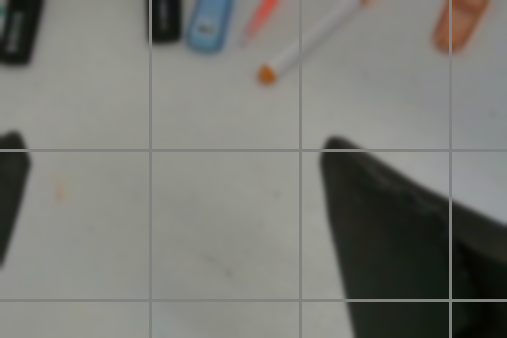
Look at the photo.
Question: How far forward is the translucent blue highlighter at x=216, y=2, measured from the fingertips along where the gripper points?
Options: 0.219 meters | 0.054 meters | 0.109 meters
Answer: 0.219 meters

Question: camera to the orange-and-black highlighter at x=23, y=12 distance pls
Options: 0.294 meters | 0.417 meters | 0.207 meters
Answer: 0.417 meters

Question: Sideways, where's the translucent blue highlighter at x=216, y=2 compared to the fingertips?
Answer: 0.019 meters right

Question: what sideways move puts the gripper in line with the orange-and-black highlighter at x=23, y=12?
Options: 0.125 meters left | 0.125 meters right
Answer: 0.125 meters left

